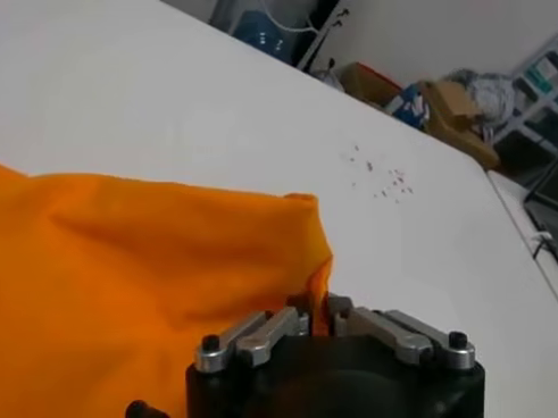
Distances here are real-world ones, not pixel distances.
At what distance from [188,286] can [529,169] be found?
2.729m

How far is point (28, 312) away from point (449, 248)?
428 millimetres

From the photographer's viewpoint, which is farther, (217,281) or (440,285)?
(440,285)

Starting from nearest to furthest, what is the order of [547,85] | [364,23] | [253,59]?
[253,59] < [364,23] < [547,85]

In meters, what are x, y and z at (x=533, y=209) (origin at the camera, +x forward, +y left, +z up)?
(0.671, -0.478, -0.001)

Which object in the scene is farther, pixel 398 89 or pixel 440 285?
pixel 398 89

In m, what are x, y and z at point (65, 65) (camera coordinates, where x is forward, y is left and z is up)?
(0.308, 0.169, 0.114)

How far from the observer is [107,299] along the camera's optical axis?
0.235m

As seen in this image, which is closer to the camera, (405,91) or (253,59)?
(253,59)

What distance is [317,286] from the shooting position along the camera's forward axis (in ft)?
0.795

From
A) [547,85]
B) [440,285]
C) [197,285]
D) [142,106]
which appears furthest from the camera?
[547,85]

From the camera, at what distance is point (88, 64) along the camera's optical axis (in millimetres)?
322

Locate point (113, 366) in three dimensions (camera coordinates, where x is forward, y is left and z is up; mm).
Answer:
(217, 94, -90)

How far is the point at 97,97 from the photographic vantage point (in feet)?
1.002

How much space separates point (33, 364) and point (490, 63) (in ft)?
8.093

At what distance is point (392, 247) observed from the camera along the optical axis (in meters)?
0.394

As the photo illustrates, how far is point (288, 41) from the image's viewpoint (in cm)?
161.1

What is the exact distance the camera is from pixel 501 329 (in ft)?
1.348

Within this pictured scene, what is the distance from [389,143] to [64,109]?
0.410m

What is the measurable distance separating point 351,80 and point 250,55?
157.5cm

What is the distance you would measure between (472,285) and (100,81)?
17.39 inches

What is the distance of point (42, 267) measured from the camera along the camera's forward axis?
227 mm

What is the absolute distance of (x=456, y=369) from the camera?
150mm
